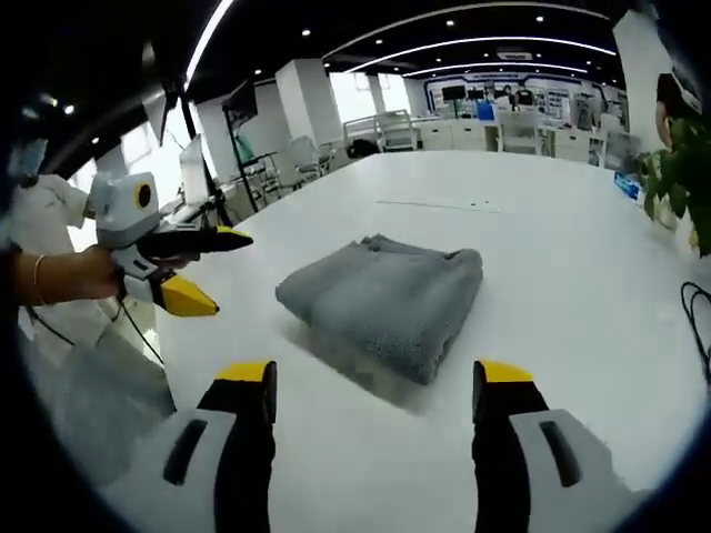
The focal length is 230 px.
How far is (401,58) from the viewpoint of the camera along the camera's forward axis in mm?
4637

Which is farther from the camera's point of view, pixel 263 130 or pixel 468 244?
pixel 263 130

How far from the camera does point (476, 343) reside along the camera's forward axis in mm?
200

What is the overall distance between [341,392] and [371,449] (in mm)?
64

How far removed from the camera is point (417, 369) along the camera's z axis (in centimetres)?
16.0

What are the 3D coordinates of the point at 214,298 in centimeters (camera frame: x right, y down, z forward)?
(-29.0, 7.3, 37.6)

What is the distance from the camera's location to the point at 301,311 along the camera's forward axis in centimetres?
23.3

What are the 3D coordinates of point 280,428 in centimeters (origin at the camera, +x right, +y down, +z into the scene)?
(-8.1, 15.7, 16.7)

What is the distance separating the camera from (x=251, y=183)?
2138 mm

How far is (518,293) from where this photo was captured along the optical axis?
23.3 cm

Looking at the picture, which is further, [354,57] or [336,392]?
[354,57]

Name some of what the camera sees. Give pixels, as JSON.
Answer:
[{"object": "white sleeve", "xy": [71, 203]}]

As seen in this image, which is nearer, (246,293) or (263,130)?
(246,293)

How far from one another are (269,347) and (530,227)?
43.6 cm

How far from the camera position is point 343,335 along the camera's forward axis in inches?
7.87

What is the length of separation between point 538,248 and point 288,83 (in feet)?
16.611

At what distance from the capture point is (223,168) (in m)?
3.899

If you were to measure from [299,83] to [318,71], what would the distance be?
23.92 inches
